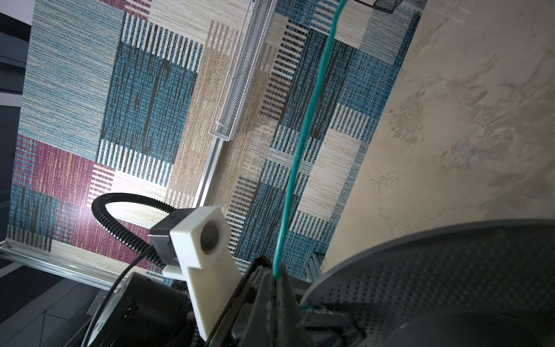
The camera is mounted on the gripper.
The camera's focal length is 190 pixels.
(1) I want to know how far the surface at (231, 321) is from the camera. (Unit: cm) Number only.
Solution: 14.8
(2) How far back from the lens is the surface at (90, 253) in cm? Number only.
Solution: 62.3
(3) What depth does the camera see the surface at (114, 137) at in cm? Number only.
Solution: 56.4
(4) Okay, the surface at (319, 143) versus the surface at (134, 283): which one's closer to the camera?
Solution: surface at (134, 283)
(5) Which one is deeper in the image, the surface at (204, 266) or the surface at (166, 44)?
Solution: surface at (166, 44)
